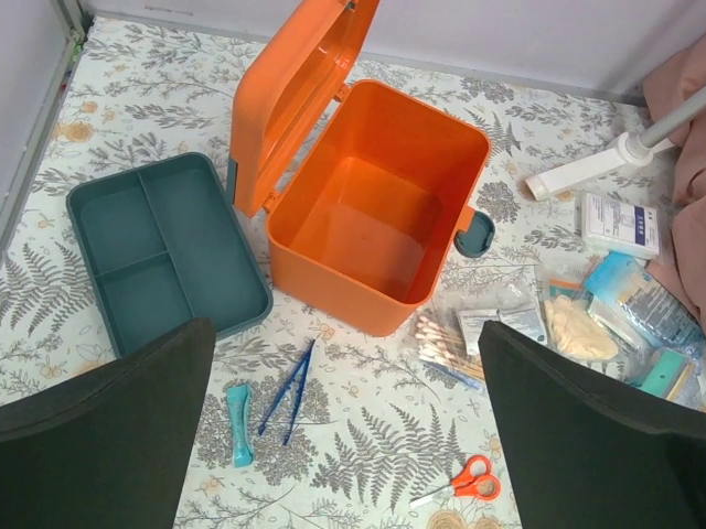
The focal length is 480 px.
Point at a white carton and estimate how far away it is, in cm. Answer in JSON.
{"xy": [618, 224], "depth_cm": 59.6}
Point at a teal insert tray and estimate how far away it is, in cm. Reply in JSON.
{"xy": [161, 254], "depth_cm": 48.7}
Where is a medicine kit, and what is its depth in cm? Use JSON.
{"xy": [338, 291], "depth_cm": 43.3}
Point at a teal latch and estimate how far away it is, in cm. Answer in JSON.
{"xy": [474, 234], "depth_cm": 45.5}
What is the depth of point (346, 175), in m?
0.59
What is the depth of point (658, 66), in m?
0.69
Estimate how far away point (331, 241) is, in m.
0.55
